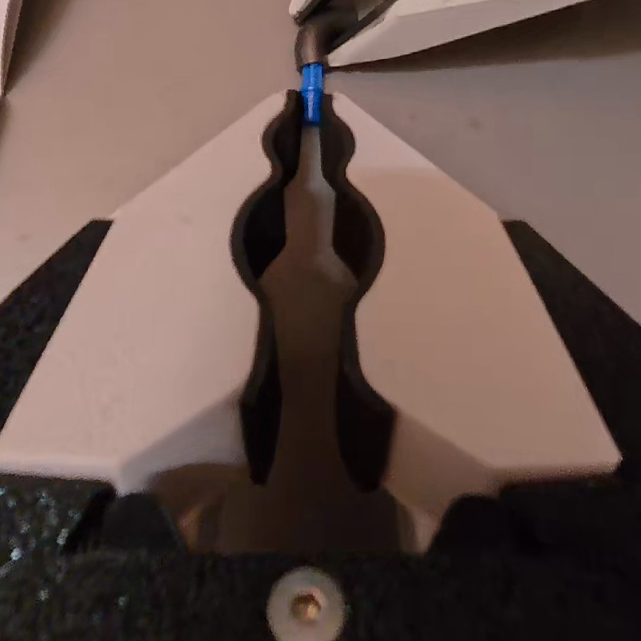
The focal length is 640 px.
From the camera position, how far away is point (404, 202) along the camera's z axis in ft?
0.33

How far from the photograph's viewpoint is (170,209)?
97 mm

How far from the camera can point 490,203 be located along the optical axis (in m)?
0.15

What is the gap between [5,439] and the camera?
0.07 m

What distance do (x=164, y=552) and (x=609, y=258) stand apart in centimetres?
13.5

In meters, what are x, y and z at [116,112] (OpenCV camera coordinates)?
(-0.047, -0.048, 0.138)

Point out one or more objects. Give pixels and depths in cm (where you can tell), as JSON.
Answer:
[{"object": "small blue pin", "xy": [312, 89]}, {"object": "grey table", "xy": [583, 149], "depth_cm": 16.0}]

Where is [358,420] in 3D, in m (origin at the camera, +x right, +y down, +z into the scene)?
(0.004, 0.010, 0.078)

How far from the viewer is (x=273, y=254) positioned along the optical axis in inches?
4.25

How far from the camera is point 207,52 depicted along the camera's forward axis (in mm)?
142

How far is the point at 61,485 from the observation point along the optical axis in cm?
6.8

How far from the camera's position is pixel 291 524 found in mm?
146
